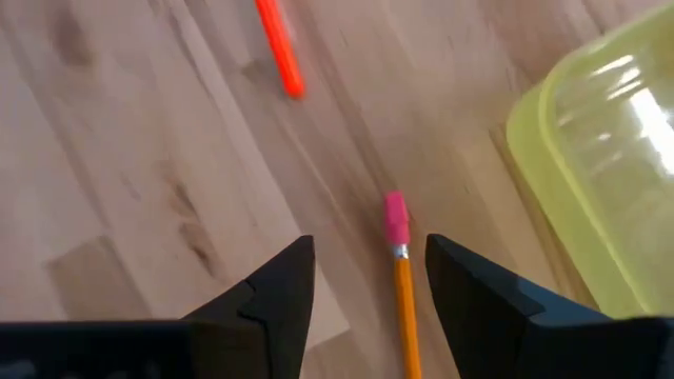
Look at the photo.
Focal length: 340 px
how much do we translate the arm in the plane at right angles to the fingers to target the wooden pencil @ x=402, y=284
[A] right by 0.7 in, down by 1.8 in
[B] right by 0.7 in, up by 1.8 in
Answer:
A
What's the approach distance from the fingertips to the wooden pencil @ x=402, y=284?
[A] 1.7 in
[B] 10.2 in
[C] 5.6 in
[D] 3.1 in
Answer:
A
